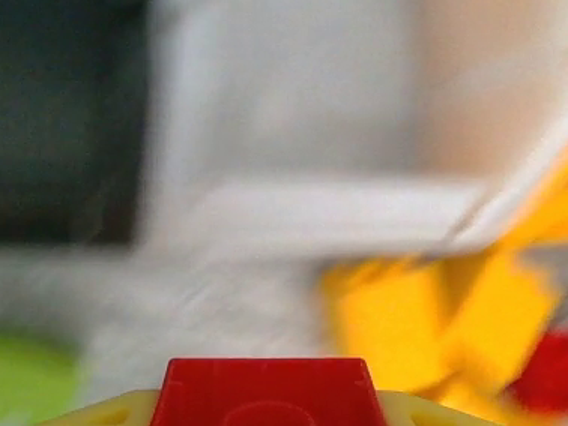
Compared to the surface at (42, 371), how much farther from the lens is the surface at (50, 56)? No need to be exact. It's 1 inch deeper.
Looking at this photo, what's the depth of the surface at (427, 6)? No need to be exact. 9 inches, roughly.
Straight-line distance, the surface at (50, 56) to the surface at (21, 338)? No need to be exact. I'd say 4 inches.
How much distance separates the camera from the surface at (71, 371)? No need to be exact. Depth: 7 inches.
